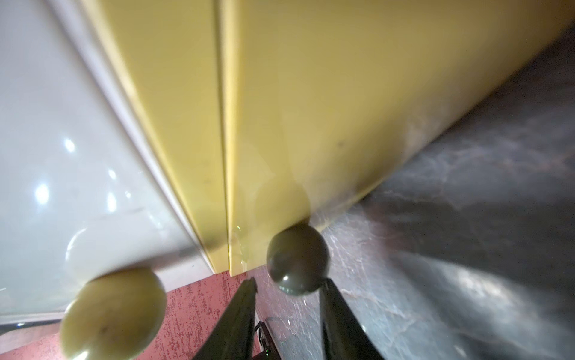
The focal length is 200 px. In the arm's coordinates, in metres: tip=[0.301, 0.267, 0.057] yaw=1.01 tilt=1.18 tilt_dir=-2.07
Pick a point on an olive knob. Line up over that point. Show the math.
Olive knob: pixel (298, 253)
Where the gripper would land: (361, 259)
Gap right in the picture ≈ 0.003 m
Gap up in the picture ≈ 0.025 m
Picture right, in the arm's axes = (cos(yaw), sin(yaw)) = (cos(1.01), sin(1.01)) = (0.532, 0.847)
Picture up, in the arm's axes = (-sin(yaw), cos(yaw)) = (-0.847, 0.532)
Move = gap right × picture right + gap up × picture up = 0.003 × (0.532, 0.847) + 0.025 × (-0.847, 0.532) = (-0.020, 0.016) m
Goal = tip + move = (0.301, 0.267) + (-0.020, 0.016) = (0.281, 0.283) m
Distance to move = √((-0.020)² + 0.016²) = 0.026 m
Lined up before the move (within 0.02 m)? 0.026 ≥ 0.02, so no
